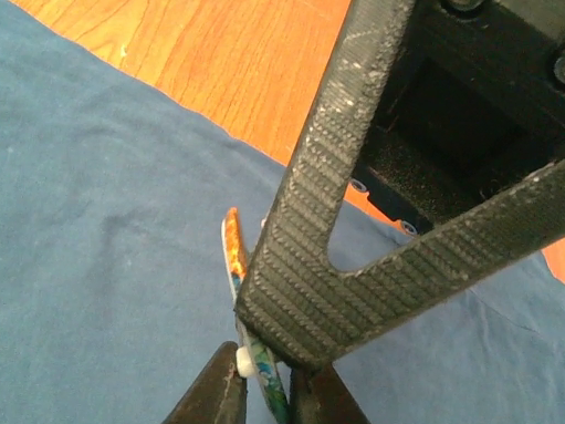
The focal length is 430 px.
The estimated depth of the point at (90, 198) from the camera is 217 millimetres.
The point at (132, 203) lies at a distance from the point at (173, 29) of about 141 millimetres.
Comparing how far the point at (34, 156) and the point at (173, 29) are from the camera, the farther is the point at (173, 29).
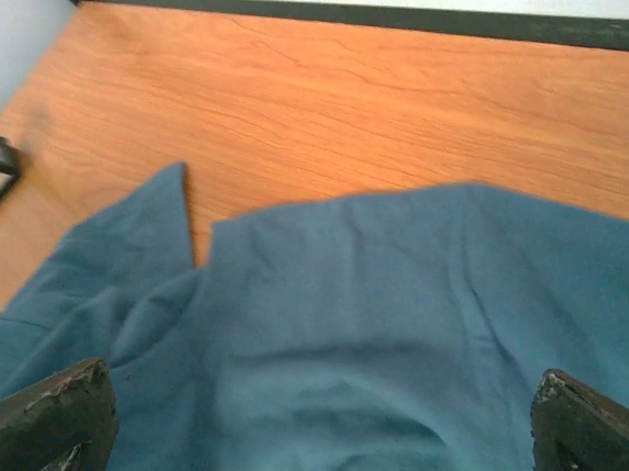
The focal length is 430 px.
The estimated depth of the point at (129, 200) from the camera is 340 millimetres.
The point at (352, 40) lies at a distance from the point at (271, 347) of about 210 millimetres.
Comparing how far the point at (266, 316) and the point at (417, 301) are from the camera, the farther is the point at (266, 316).
